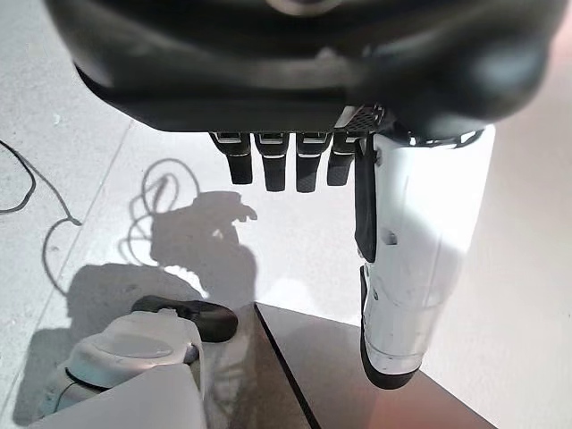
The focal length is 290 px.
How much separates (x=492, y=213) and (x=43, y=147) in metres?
1.016

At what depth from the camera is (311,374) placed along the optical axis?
337mm

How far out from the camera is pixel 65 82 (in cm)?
50.7

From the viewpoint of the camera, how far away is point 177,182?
1.781ft

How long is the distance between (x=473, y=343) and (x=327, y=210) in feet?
1.665

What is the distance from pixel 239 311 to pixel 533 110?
103.9 centimetres

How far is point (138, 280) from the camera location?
1.650 feet

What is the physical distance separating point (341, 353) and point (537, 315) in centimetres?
71.1

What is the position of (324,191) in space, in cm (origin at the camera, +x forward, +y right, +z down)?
(63.8, 6.5, -4.0)

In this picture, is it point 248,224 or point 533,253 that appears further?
point 533,253

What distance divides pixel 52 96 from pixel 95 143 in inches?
4.13

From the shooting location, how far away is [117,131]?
1.716 ft

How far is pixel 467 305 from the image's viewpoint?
0.730 m

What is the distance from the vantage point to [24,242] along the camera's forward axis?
18.01 inches

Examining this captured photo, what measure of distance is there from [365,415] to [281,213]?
1.256 feet

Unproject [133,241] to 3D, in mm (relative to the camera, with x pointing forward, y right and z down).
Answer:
(508, -286, 56)

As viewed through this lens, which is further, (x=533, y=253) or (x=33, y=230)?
(x=533, y=253)

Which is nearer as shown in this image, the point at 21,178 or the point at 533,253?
the point at 21,178

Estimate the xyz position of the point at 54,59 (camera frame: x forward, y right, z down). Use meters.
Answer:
(0.506, -0.428, -0.266)

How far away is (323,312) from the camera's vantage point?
0.605 m

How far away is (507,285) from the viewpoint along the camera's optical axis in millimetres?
780
